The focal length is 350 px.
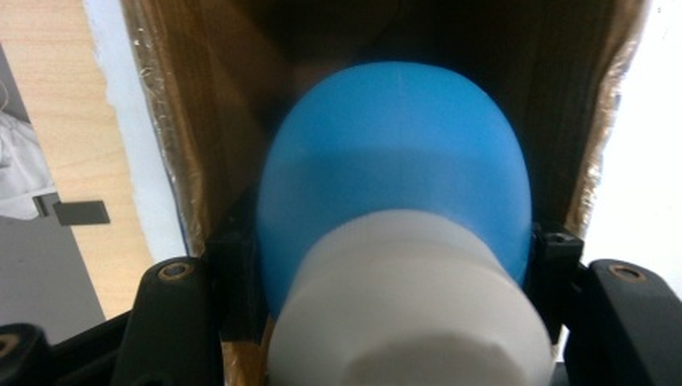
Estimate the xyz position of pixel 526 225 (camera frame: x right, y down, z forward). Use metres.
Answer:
(0.042, 0.007, 0.079)

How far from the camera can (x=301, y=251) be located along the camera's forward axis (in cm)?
7.5

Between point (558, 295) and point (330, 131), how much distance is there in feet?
0.20

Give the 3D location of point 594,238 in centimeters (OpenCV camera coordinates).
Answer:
(19.1, 3.4, 26.2)

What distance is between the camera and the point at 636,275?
70 millimetres

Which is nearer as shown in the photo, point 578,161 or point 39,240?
point 578,161

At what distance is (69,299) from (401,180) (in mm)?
1498

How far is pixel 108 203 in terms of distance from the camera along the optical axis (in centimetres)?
29.3

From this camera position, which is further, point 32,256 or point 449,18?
point 32,256

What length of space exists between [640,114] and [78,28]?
1.256ft

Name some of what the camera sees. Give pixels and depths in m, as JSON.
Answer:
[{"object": "open cardboard box", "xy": [201, 121], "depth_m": 0.091}]

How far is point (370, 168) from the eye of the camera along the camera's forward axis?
0.237ft

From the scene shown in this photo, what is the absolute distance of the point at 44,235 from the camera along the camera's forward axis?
1089mm

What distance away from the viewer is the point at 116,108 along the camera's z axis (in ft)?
0.81

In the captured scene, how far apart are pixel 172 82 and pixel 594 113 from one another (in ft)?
0.30

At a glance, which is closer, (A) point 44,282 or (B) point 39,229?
(B) point 39,229

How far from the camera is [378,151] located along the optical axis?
0.07 meters

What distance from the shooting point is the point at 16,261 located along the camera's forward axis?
44.48 inches
